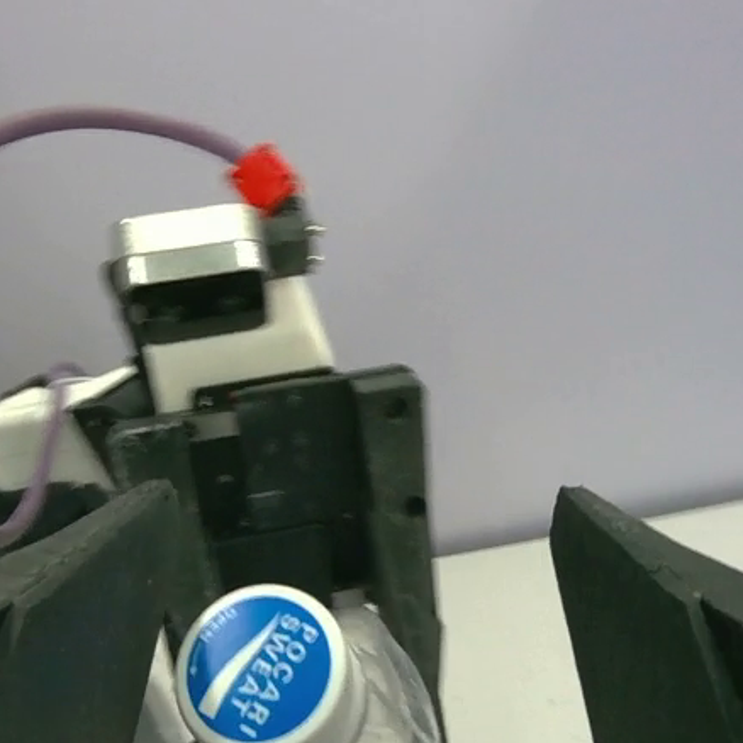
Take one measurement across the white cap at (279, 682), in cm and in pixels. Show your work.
Real span ≈ 2.8 cm
Endpoints: (190, 730), (346, 648)
Span in the image = √((346 − 190)² + (730 − 648)²) = 176 px
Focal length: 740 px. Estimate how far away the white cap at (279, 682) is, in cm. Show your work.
Distance = focal length × real span ÷ span in the image = 740 × 2.8 ÷ 176 = 11.8 cm
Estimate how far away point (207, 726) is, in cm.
11.9
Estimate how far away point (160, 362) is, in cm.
24.1
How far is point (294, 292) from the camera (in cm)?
24.3
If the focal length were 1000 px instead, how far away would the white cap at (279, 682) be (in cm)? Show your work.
Distance = focal length × real span ÷ span in the image = 1000 × 2.8 ÷ 176 = 15.9 cm
